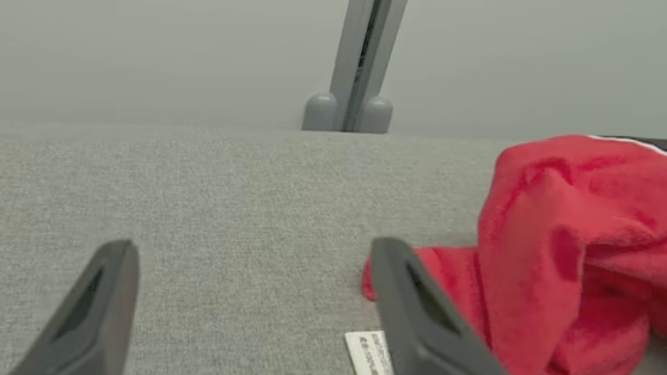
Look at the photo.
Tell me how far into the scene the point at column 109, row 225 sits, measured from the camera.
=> 0.266 meters
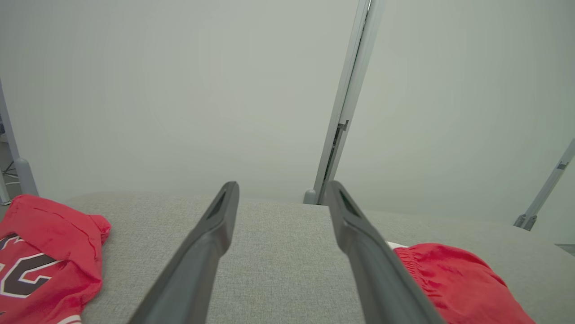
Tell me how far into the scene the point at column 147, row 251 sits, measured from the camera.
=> 0.271 meters
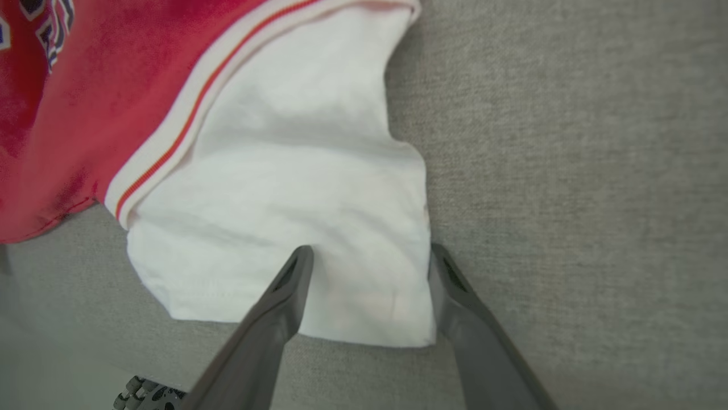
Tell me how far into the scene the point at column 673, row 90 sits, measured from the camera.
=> 0.065 meters
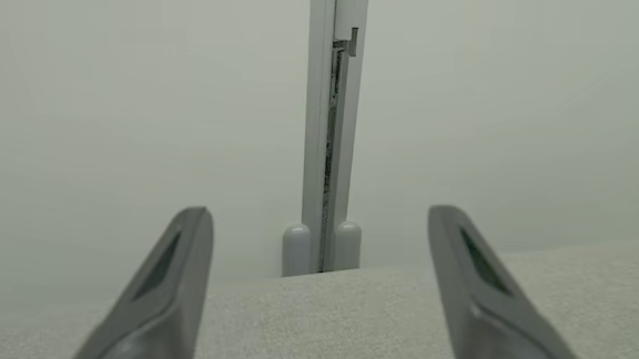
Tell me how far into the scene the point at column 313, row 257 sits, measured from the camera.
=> 0.758 meters
